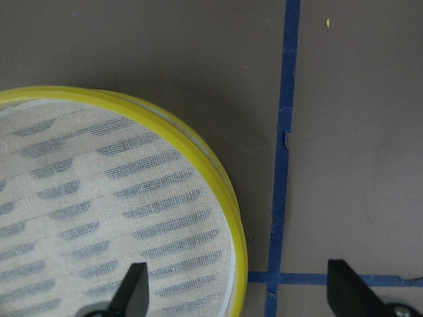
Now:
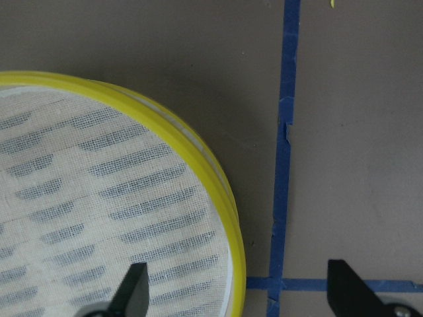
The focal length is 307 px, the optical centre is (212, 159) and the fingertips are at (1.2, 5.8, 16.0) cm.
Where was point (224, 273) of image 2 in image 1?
[227, 267]
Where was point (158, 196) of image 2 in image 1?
[168, 197]
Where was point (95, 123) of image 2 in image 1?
[112, 130]
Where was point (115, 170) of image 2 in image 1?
[129, 173]
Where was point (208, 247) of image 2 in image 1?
[213, 243]
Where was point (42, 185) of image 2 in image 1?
[63, 186]
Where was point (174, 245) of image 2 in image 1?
[181, 241]
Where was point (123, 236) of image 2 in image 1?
[135, 233]
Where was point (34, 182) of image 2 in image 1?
[55, 183]
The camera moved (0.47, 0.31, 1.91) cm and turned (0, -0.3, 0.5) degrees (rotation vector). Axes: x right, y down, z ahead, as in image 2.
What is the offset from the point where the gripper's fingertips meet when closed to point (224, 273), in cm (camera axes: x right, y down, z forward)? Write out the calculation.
In image 1: (227, 267)
Lens distortion: small
Corrected for the turn = (227, 267) rotated by (0, 0.3, -0.5) degrees = (230, 267)
Parallax in x = 230 - 224 = 6 px, too small to triangulate
Depth ≈ 19.5 cm
Right of the camera = (x - centre x) × depth / focal length = (224 - 212) × 19.5 / 307 = 0.8 cm
Down from the camera = (y - centre y) × depth / focal length = (273 - 159) × 19.5 / 307 = 7.2 cm
Offset = (right, down, depth) - fingertips = (0.8, 7.2, 19.5) - (1.2, 5.8, 16.0) = (-0.4, 1.4, 3.5) cm
Between the fingers? no
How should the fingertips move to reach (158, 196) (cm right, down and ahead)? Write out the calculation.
In image 1: (168, 197)
Lens distortion: small
Corrected for the turn = (168, 197) rotated by (0, 0.3, -0.5) degrees = (170, 197)
Parallax in x = 170 - 158 = 12 px
Pixels from centre = 170 - 212 = -42 px
Depth = (focal length × move right - pixels from centre × move ahead) / parallax = (307 × 0.47 - (-42) × 1.91) / 12 = (144.29 - (-80.22)) / 12 = 224.51 / 12 = 18.7 cm
Right of the camera = (x - centre x) × depth / focal length = (158 - 212) × 18.7 / 307 = -3.3 cm
Down from the camera = (y - centre y) × depth / focal length = (196 - 159) × 18.7 / 307 = 2.3 cm
Offset = (right, down, depth) - fingertips = (-3.3, 2.3, 18.7) - (1.2, 5.8, 16.0) = (-4.5, -3.5, 2.7) cm
Between the fingers? no
